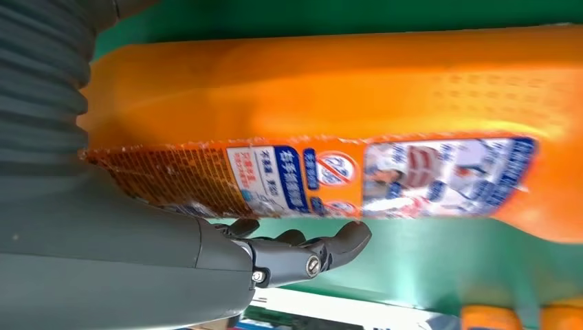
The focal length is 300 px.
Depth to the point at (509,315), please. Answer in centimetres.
Roughly 48.0cm from the viewpoint.
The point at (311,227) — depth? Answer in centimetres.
Depth: 33.4cm.
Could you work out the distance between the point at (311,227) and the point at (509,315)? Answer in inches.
15.9in or so.
